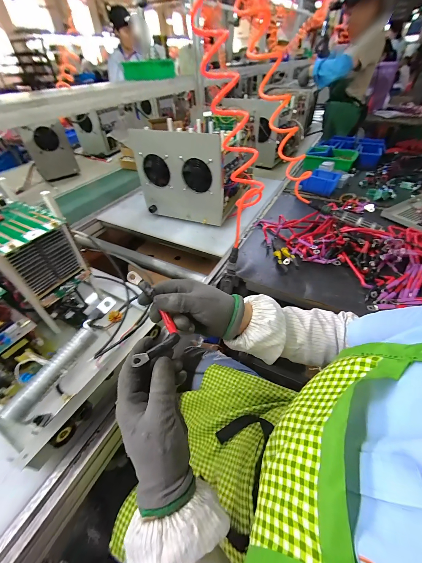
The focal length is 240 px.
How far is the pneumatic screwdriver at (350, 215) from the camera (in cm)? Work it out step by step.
Opposite edges: (315, 200), (383, 230)
Physical size across the line of sight ≈ 24.3 cm
Apparent size = sqrt((383 - 315)^2 + (230 - 200)^2) = 74 px
Depth = focal length * physical size / apparent size = 240 * 24.3 / 74 = 78.8 cm
